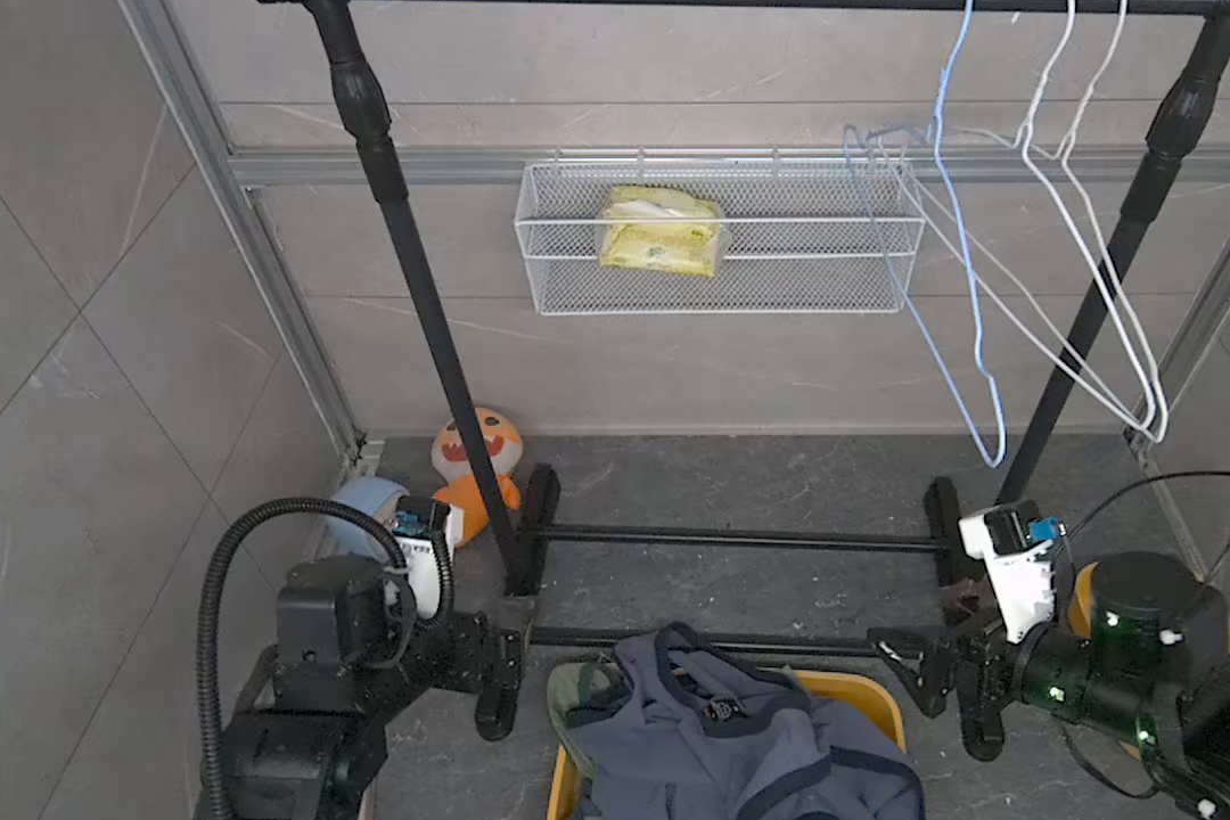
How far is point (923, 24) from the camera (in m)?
0.840
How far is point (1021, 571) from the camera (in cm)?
56.8
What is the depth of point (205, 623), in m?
0.461
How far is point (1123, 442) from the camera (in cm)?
126.8
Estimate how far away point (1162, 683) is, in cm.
48.7
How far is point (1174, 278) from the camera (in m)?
1.071
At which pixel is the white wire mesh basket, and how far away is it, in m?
(622, 238), 0.883 m
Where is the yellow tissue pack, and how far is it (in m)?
(646, 227), 0.879 m
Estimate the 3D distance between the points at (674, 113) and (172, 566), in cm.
72.3
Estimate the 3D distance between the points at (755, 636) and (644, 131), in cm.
59.9
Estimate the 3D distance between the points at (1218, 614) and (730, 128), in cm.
70.5
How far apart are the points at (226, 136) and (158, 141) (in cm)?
8.0
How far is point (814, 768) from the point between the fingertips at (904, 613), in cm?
15.5
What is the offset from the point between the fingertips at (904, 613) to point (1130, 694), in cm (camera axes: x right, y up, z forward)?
10.5, -3.1, -14.8
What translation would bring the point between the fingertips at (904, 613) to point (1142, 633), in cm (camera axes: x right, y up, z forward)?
9.2, 1.2, -18.7
